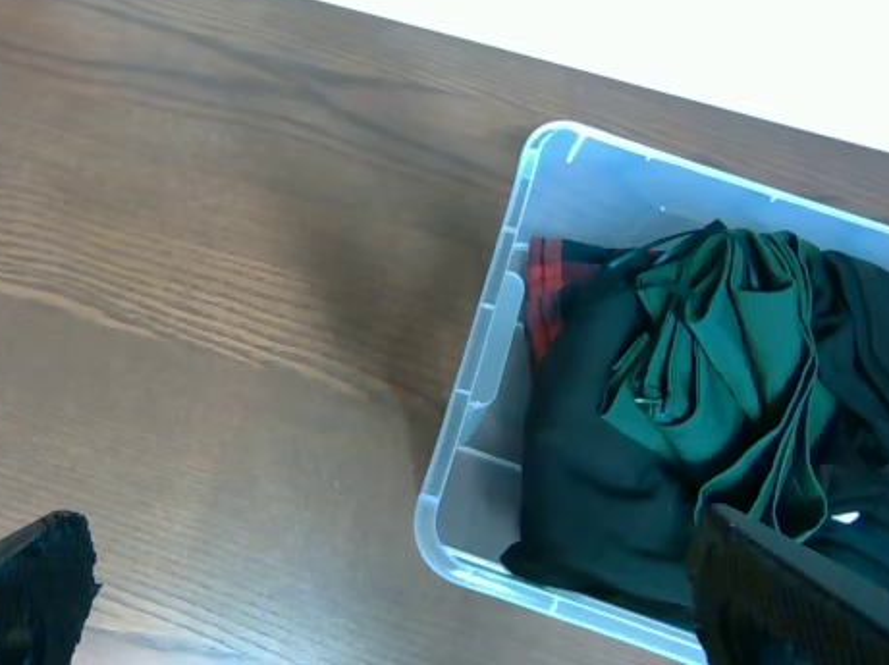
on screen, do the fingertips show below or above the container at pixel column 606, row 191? below
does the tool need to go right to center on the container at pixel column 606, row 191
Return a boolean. true
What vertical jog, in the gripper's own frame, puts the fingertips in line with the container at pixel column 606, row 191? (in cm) 3.7 centimetres down
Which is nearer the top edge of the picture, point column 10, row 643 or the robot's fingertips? the robot's fingertips
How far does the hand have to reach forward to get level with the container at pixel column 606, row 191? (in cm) approximately 34.7 centimetres
